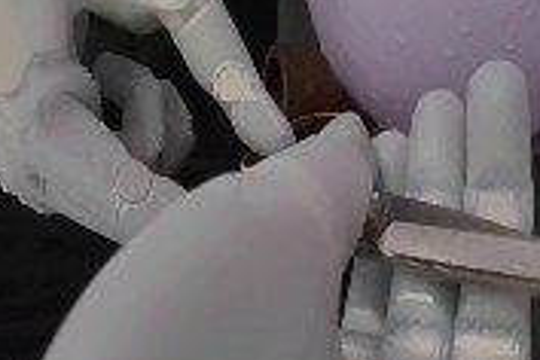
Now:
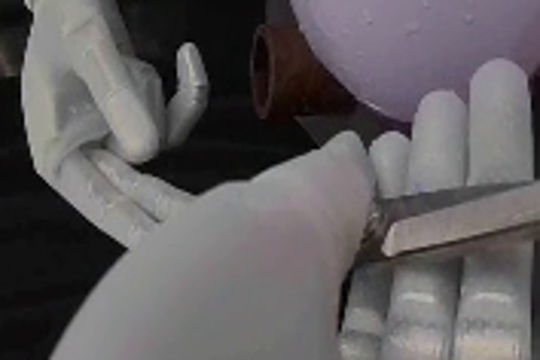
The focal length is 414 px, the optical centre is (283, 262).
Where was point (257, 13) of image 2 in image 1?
[270, 34]
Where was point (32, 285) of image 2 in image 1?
[36, 297]
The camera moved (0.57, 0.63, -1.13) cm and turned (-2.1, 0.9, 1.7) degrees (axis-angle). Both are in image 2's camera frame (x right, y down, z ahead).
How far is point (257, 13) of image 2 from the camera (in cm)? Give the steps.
Same point in image 1: (270, 34)
Lens distortion: too large to triangulate
Estimated depth ~ 122.3 cm
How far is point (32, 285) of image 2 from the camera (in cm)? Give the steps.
Same point in image 1: (36, 297)
Lens distortion: too large to triangulate
Estimated depth ~ 77.9 cm
